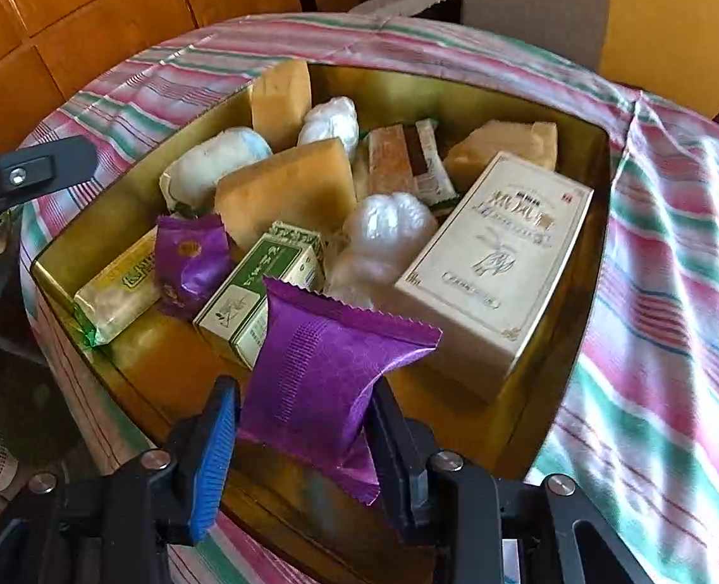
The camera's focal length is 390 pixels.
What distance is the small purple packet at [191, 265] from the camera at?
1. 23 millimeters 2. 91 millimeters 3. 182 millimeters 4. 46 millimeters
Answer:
3. 182 millimeters
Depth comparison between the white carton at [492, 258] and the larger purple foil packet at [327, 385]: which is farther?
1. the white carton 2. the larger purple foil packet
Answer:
1. the white carton
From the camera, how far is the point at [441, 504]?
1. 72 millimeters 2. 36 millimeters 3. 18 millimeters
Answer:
1. 72 millimeters
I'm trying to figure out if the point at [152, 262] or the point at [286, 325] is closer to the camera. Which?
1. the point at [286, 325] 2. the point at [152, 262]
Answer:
1. the point at [286, 325]
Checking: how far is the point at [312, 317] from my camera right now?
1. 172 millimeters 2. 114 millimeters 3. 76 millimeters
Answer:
2. 114 millimeters
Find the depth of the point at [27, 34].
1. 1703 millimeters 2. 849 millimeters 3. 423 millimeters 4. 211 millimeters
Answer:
3. 423 millimeters
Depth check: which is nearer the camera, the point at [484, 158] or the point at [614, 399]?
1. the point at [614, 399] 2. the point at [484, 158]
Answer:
1. the point at [614, 399]
